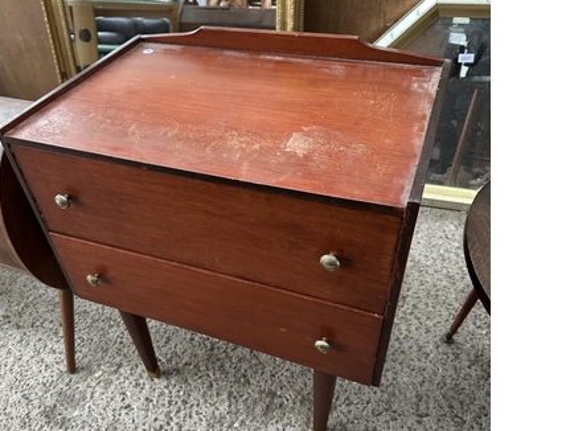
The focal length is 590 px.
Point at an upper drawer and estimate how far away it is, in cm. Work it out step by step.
Pixel: (218, 225)
Opposite edges: (25, 177), (390, 267)
Span in pixels = sqrt((390 - 25)**2 + (267 - 177)**2) = 376 px
Physical span ~ 67.2 cm
Distance = focal length * physical span / span in pixels = 590 * 67.2 / 376 = 105.4 cm
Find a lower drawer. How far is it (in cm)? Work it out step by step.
Pixel: (225, 308)
Opposite edges: (61, 258), (376, 353)
Span in pixels = sqrt((376 - 61)**2 + (353 - 258)**2) = 329 px
Physical span ~ 66.1 cm
Distance = focal length * physical span / span in pixels = 590 * 66.1 / 329 = 118.5 cm
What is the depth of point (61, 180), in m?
1.136
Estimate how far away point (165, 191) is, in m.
1.044
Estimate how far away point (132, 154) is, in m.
1.042
